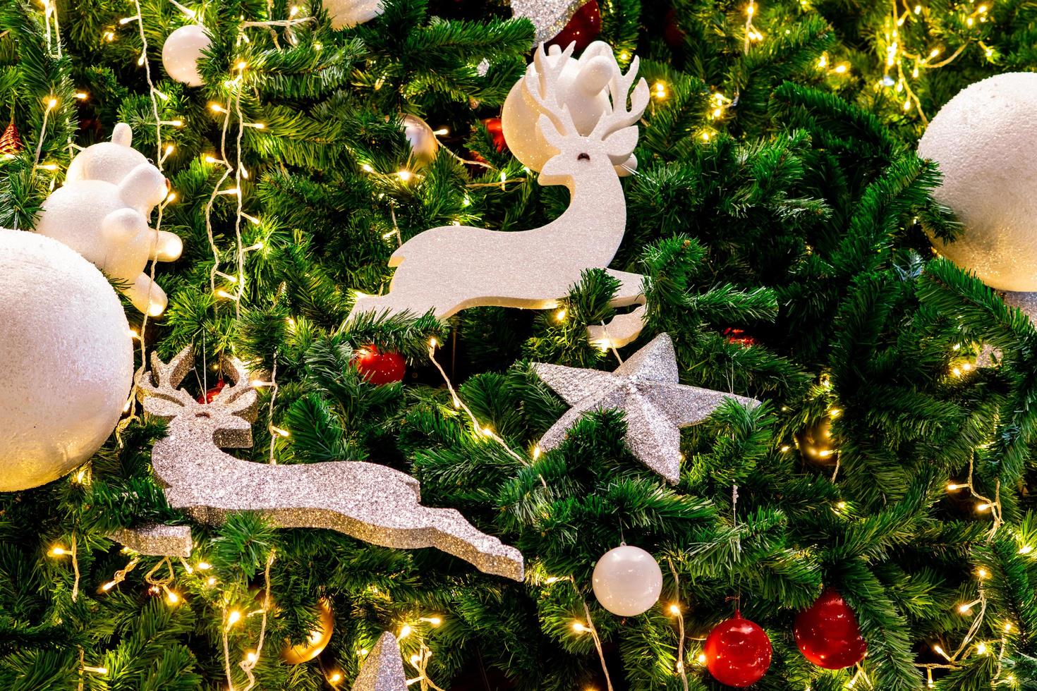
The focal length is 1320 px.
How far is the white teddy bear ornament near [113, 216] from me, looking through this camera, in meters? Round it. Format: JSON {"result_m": 1.5}
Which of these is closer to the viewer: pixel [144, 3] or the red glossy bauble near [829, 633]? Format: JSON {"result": "red glossy bauble near [829, 633]"}
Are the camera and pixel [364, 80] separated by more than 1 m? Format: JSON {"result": true}
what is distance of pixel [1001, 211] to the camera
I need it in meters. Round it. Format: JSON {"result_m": 1.7}
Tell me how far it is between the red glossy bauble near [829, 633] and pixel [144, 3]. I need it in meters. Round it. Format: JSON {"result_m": 1.2}
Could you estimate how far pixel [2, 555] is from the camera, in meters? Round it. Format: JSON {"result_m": 1.4}
